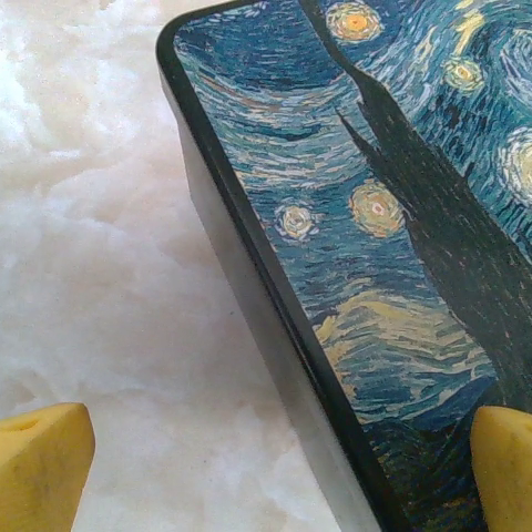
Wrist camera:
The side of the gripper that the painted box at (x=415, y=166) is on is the right.
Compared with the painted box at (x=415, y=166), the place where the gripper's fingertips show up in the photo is lower.
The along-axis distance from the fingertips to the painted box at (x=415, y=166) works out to 0.047 meters.
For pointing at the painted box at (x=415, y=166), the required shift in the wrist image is up.
